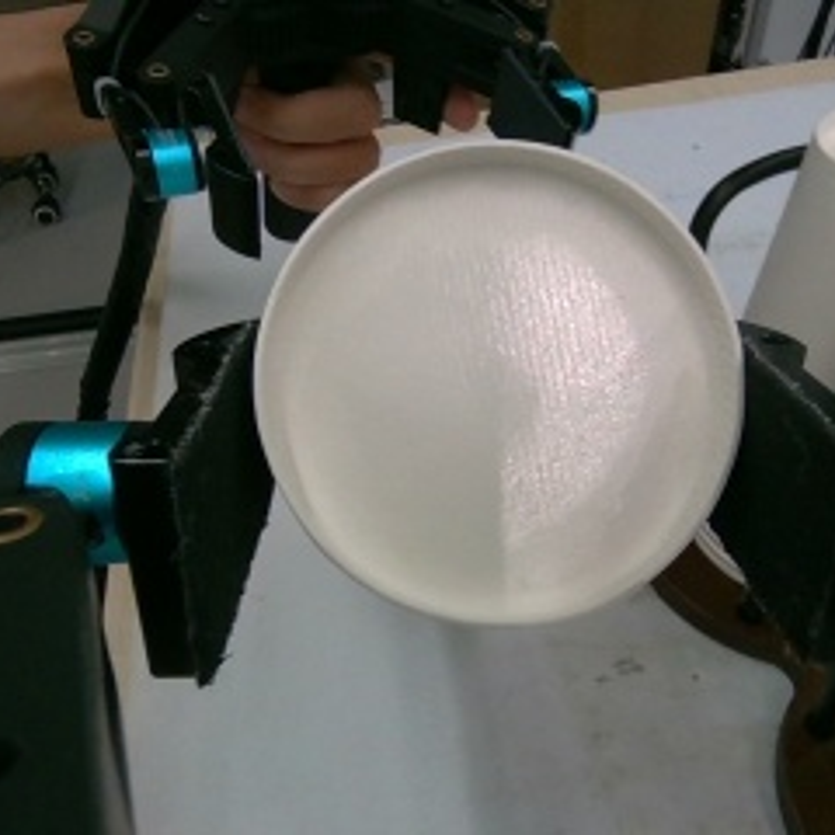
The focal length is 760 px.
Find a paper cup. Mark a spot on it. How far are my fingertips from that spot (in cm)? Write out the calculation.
Where the fingertips would meet: at (479, 460), depth ~ 11.2 cm
Paper cup: at (499, 374), depth ~ 9.4 cm
Forward = object depth - fingertip depth = 9.4 - 11.2 = -1.8 cm
Right of the fingertips ~ 0.1 cm
Down from the fingertips ~ -1.2 cm
Straight-line distance = sqrt(forward**2 + right**2 + down**2) = sqrt((-1.8)**2 + 0.1**2 + (-1.2)**2) = 2.2 cm
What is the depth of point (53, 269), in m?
1.694
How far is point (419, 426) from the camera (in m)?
0.094
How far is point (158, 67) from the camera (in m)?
0.180
